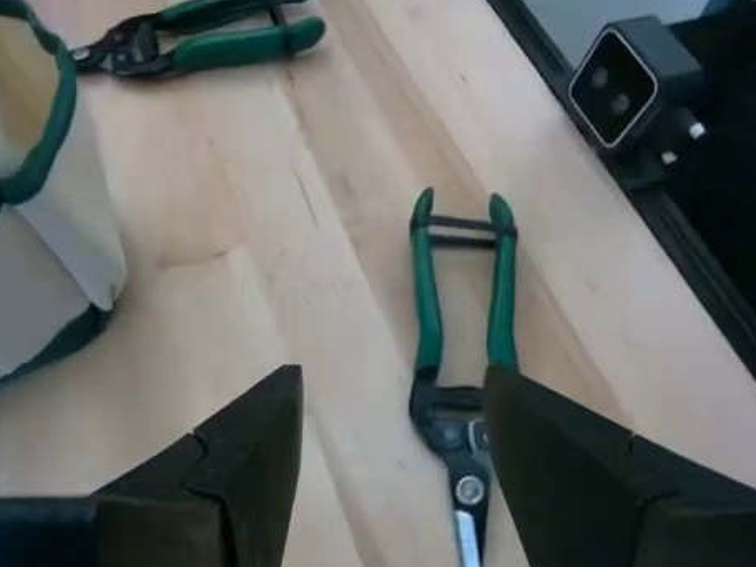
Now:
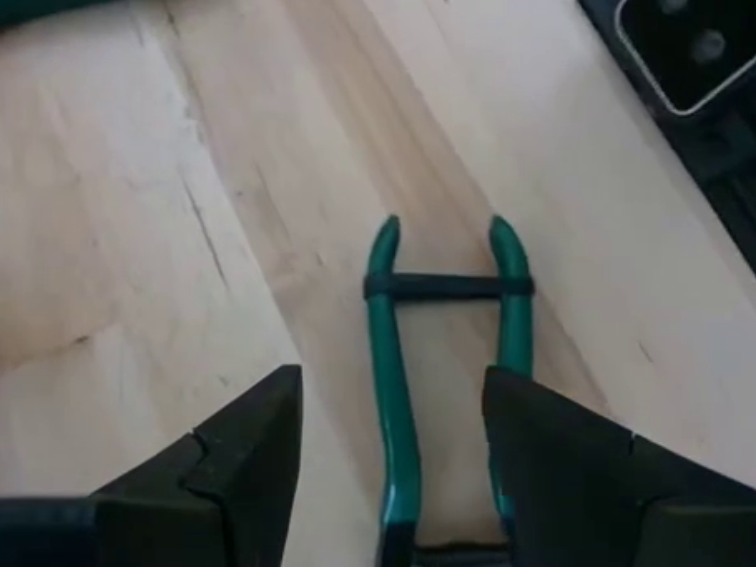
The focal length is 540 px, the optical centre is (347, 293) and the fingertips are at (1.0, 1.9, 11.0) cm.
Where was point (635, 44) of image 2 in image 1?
[580, 106]
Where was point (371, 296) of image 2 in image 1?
[414, 230]
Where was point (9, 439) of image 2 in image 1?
[168, 311]
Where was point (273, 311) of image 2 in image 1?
[347, 245]
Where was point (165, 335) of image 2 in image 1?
[276, 255]
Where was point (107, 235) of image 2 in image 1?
[241, 193]
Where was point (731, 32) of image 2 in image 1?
[632, 95]
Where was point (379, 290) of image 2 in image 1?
[420, 224]
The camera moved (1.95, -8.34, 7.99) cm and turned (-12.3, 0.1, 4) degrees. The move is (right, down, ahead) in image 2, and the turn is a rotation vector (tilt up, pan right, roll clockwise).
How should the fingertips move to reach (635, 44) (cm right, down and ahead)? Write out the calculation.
Match in image 1: (580, 106)
Lens distortion: small
With the camera's turn undone = (580, 106) rotated by (12.3, -0.1, -4) degrees = (585, -55)
Shift in y = -55 - 44 = -99 px
Pixels from centre = -55 - 293 = -348 px
Depth = (focal length × move down - pixels from centre × move ahead) / shift = (540 × (-8.34) - (-348) × 7.99) / (-99) = (-4503.6 - (-2780.52)) / (-99) = -1723.08 / (-99) = 17.4 cm
Right of the camera = (x - centre x) × depth / focal length = (635 - 347) × 17.4 / 540 = 9.3 cm
Down from the camera = (y - centre y) × depth / focal length = (44 - 293) × 17.4 / 540 = -8.0 cm
Offset = (right, down, depth) - fingertips = (9.3, -8.0, 17.4) - (1.0, 1.9, 11.0) = (8.3, -9.9, 6.4) cm
Is that point where the fingertips would close? no
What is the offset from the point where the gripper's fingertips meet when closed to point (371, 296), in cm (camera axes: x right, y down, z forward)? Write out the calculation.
Match in image 1: (414, 230)
Lens distortion: small
With the camera's turn undone = (414, 230) rotated by (12.3, -0.1, -4) degrees = (407, 103)
Shift in y = 103 - 296 = -193 px
Pixels from centre = 103 - 293 = -190 px
Depth = (focal length × move down - pixels from centre × move ahead) / shift = (540 × (-8.34) - (-190) × 7.99) / (-193) = (-4503.6 - (-1518.1)) / (-193) = -2985.5 / (-193) = 15.5 cm
Right of the camera = (x - centre x) × depth / focal length = (371 - 347) × 15.5 / 540 = 0.7 cm
Down from the camera = (y - centre y) × depth / focal length = (296 - 293) × 15.5 / 540 = 0.1 cm
Offset = (right, down, depth) - fingertips = (0.7, 0.1, 15.5) - (1.0, 1.9, 11.0) = (-0.3, -1.8, 4.5) cm
Is that point where the fingertips would close? no
